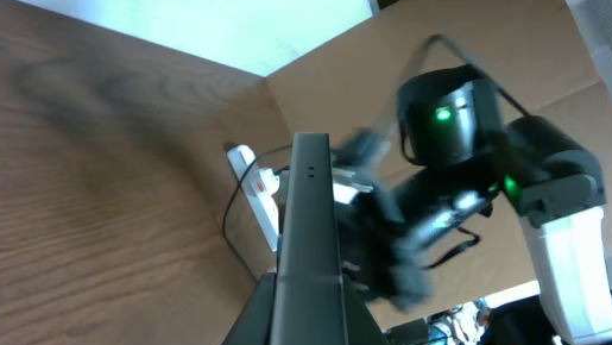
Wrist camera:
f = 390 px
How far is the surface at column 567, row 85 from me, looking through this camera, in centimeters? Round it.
Approximately 89 centimeters.

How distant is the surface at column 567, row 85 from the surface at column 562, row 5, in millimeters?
Roughly 188 millimeters.

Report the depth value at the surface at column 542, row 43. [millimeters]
It's about 897 millimeters away.

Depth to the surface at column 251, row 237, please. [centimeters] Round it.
I'd estimate 69 centimeters.

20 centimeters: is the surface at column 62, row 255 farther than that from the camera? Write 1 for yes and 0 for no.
1

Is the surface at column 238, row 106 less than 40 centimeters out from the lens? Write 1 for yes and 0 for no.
0

